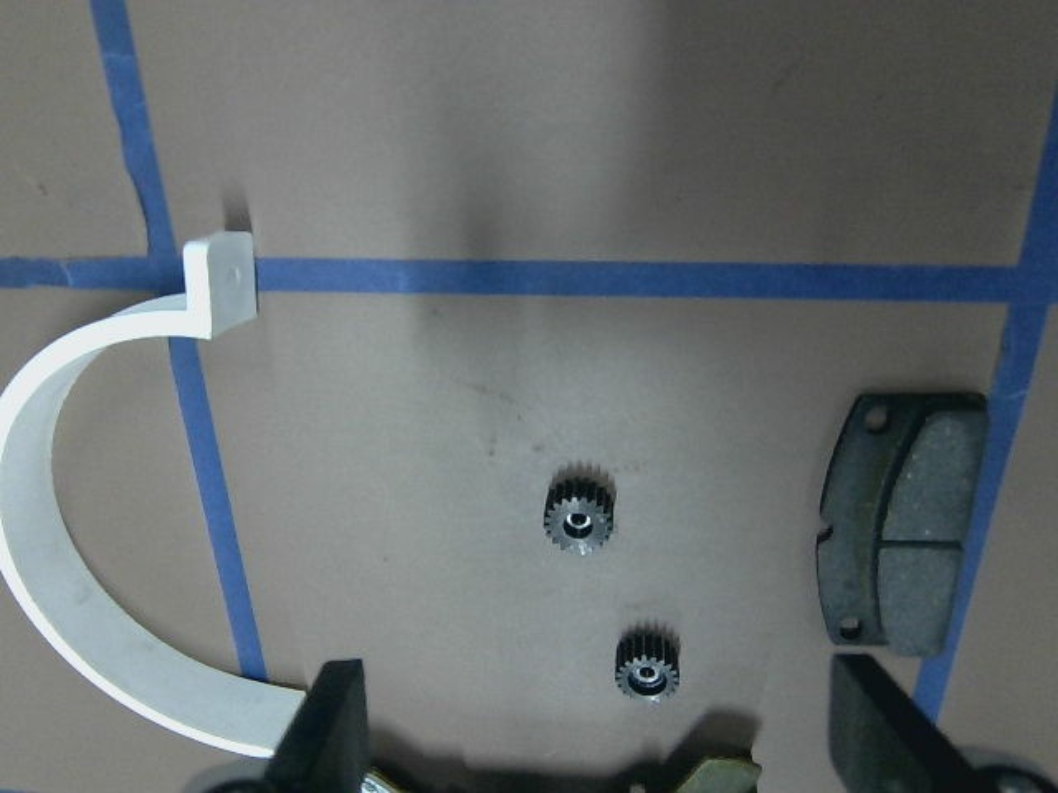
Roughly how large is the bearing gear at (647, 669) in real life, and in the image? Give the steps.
Physical size ≈ 2.3 cm
Edges: (647, 630), (647, 699)
Size in pixels = 699 - 630 = 69 px
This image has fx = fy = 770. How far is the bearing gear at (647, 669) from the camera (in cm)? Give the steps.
Distance = focal length * physical size / size in pixels = 770 * 2.3 / 69 = 25.7 cm
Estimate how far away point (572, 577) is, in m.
0.260
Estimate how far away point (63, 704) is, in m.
0.309
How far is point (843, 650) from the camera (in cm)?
26.0
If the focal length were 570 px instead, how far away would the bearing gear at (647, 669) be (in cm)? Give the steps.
Distance = focal length * physical size / size in pixels = 570 * 2.3 / 69 = 19.0 cm
